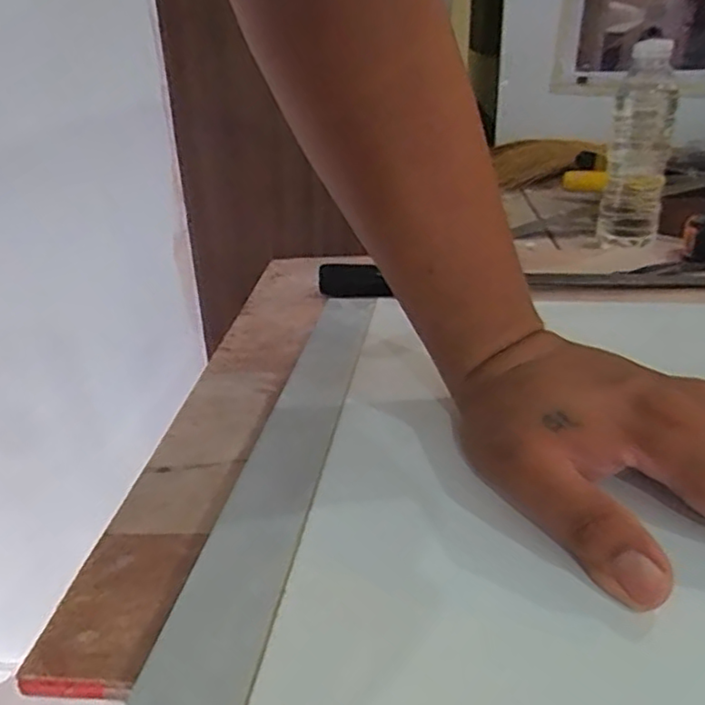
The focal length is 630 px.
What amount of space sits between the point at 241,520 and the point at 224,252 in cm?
50.7

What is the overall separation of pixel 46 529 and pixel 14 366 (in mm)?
245

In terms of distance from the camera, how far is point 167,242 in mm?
729

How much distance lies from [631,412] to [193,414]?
23.7 centimetres

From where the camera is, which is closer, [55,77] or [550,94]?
[55,77]

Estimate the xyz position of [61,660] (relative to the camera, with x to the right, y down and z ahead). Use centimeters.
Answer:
(-10.2, 10.8, 22.0)

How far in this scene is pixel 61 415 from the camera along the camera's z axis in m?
0.86

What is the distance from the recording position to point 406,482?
266mm

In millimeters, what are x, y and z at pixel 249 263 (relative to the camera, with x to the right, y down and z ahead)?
(-116, -101, 710)

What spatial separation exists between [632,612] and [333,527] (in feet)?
0.35

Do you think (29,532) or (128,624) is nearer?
(128,624)

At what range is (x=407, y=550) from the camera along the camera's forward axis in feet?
0.76

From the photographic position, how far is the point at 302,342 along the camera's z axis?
449 mm

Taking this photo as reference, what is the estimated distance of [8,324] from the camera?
2.717ft

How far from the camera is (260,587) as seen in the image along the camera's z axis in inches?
8.65

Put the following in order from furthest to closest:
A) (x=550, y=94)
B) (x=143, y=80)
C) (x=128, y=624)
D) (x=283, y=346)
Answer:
(x=550, y=94) → (x=143, y=80) → (x=283, y=346) → (x=128, y=624)

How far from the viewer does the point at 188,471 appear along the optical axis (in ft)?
1.04

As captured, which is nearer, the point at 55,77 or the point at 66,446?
the point at 55,77

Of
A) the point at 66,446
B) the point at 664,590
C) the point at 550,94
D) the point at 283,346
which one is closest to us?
the point at 664,590

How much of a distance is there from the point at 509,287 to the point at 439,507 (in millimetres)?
99

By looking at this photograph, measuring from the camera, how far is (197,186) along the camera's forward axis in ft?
2.25

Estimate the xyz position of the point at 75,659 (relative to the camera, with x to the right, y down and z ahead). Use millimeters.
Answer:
(-97, 108, 221)

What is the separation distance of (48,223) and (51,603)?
56.6 centimetres
